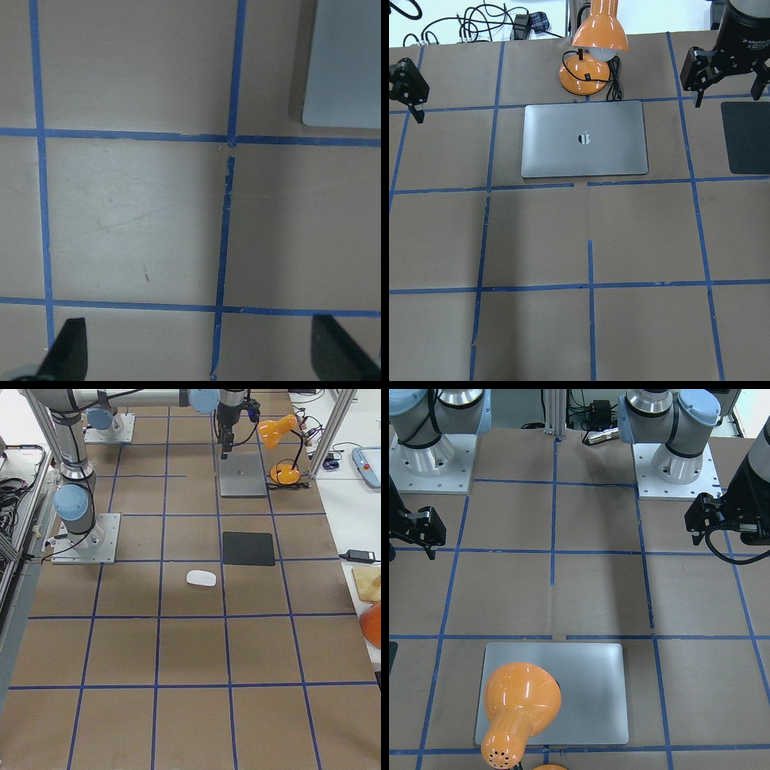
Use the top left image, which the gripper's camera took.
Query: Check whether the silver-grey notebook @ (364, 64) sits less than 800 mm away from the jaw tips. True or false?
Result: True.
